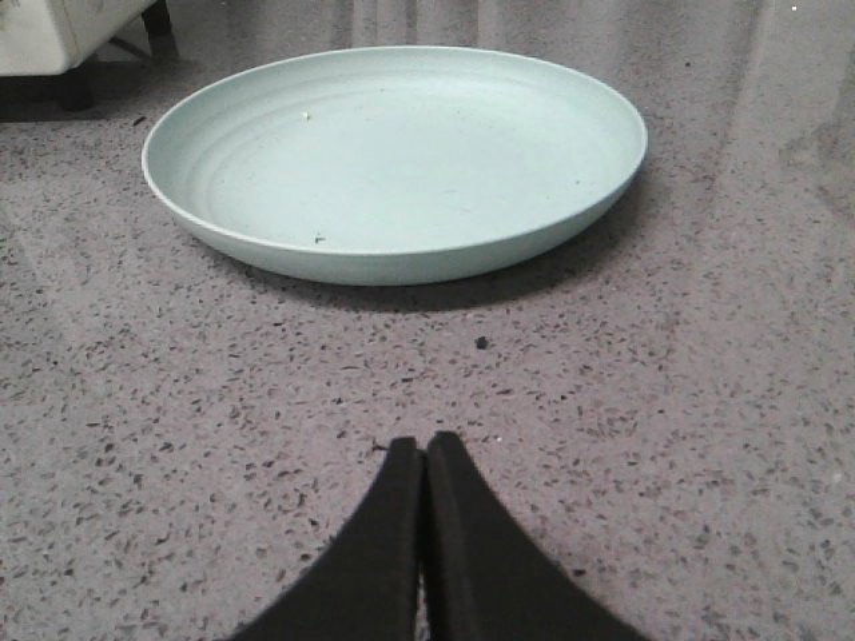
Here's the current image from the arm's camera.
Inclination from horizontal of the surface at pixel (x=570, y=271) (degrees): 0 degrees
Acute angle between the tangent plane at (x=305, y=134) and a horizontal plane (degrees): 3 degrees
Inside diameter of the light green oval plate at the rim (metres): 0.19 metres
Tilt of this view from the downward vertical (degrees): 51 degrees
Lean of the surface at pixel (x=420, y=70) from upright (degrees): 38 degrees
